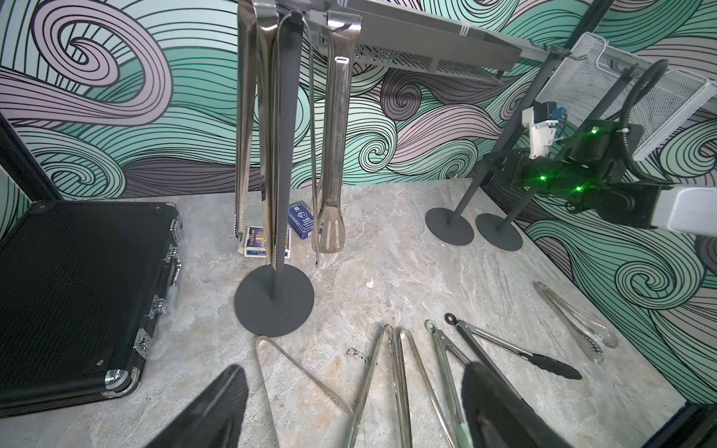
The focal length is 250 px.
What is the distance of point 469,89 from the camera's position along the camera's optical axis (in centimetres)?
69.1

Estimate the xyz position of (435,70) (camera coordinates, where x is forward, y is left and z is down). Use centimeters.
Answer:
(44.2, -14.3, -26.1)

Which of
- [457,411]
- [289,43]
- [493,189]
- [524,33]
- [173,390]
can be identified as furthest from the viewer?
[493,189]

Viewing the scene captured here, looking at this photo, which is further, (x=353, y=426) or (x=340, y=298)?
(x=340, y=298)

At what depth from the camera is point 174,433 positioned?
0.063 m

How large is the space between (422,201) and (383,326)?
41.1 cm

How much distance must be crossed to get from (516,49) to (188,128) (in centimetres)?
66.2

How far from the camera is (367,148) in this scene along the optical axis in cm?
71.3

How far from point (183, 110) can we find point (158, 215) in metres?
0.205

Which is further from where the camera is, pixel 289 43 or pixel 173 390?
pixel 173 390

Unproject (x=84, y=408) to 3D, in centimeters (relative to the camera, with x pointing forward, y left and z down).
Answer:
(32.6, 35.2, 22.0)

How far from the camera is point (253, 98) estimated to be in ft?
0.696

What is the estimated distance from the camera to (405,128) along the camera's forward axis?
0.710 metres

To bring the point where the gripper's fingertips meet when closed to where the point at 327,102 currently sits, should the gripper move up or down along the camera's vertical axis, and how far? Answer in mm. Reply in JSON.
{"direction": "up", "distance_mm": 156}

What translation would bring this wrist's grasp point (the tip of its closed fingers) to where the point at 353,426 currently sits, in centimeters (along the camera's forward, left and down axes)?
(26.9, 0.0, 21.9)

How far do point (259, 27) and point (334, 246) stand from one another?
219mm

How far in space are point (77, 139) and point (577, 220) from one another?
3.914 ft

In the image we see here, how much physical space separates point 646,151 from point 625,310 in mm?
373

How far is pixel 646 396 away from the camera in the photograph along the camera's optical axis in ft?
1.640

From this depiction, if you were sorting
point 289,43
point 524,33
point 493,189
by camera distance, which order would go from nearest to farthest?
point 289,43 < point 524,33 < point 493,189

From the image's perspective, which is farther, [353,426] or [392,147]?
[392,147]

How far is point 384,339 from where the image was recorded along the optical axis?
46.2 centimetres

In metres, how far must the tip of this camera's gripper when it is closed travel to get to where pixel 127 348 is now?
0.385

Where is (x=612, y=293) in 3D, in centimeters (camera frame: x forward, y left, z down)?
(66.0, -68.1, 15.9)

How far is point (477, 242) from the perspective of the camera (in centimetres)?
69.9

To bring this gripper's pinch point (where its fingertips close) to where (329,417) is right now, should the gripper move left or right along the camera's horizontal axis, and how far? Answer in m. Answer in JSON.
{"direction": "left", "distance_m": 0.037}

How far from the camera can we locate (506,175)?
0.515m
